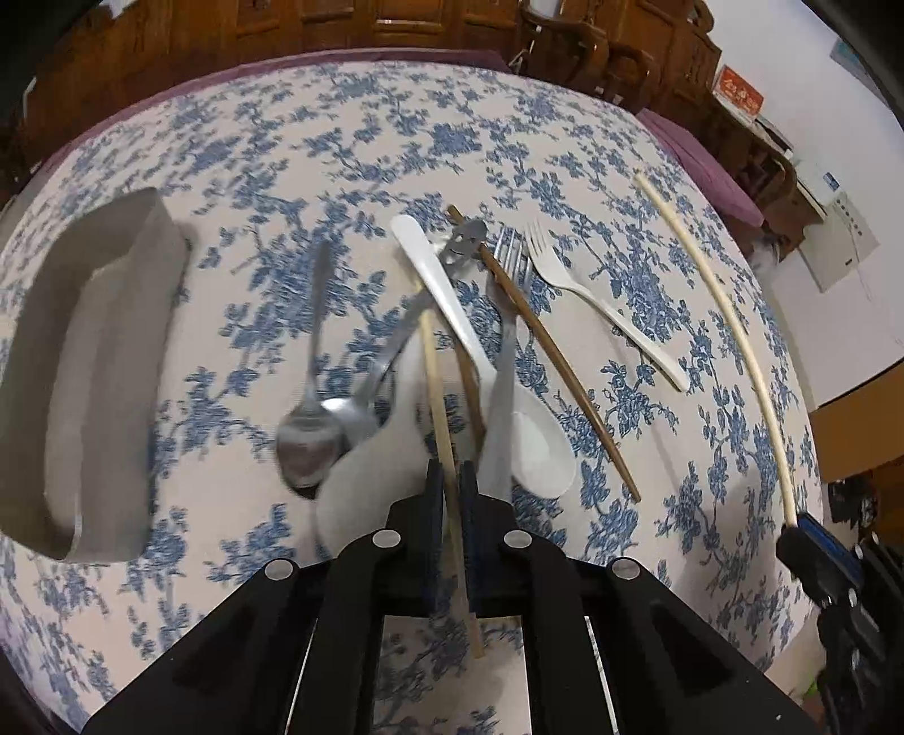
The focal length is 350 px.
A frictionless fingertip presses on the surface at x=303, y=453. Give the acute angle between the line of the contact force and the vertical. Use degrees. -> approx. 1°
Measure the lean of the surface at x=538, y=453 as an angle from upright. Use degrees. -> approx. 89°
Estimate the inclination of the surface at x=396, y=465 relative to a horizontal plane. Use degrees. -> approx. 6°
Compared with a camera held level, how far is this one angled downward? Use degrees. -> approx. 64°
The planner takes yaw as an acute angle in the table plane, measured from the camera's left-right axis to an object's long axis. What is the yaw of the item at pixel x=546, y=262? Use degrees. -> approx. 49°
